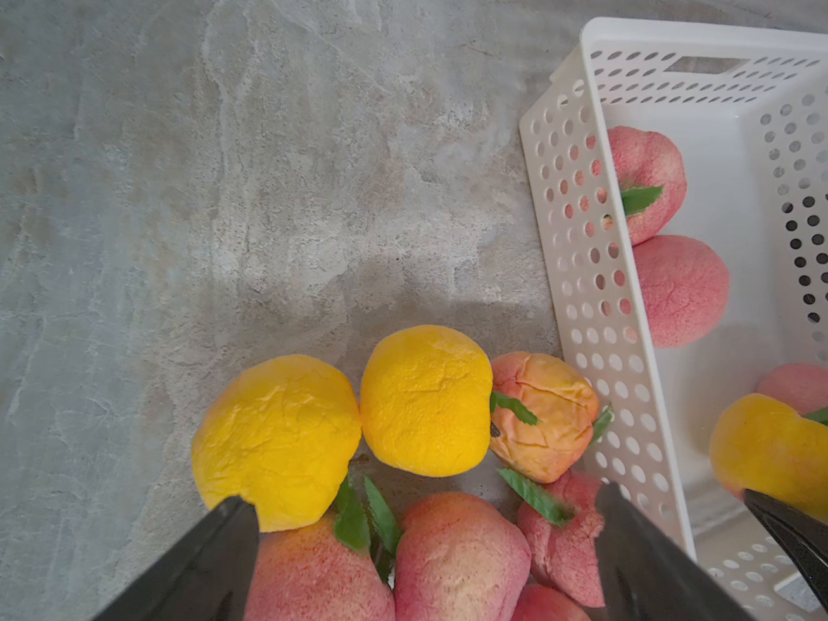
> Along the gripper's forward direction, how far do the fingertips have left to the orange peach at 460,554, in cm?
Roughly 5.2 cm.
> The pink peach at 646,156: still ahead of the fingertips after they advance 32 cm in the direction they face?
Nope
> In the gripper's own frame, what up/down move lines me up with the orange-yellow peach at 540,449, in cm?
The up/down move of the end effector in its own frame that lines it up with the orange-yellow peach at 540,449 is 9.3 cm down.
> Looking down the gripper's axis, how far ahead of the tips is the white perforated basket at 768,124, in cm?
Around 30.7 cm forward.
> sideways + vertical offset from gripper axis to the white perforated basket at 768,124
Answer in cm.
To center the white perforated basket at 768,124 on the tool axis, the gripper moves 28.5 cm right and 2.7 cm up.
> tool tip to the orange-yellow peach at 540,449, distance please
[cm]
About 14.6 cm straight-line.
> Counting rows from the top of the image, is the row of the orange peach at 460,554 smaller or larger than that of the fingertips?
The row number is larger for the orange peach at 460,554.
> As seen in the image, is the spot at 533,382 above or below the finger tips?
In the image, the spot at 533,382 is above the finger tips.
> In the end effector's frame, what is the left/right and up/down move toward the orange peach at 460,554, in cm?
1.3 cm right and 10.3 cm down.
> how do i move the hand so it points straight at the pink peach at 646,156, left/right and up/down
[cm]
12.6 cm right and 3.0 cm up should do it.
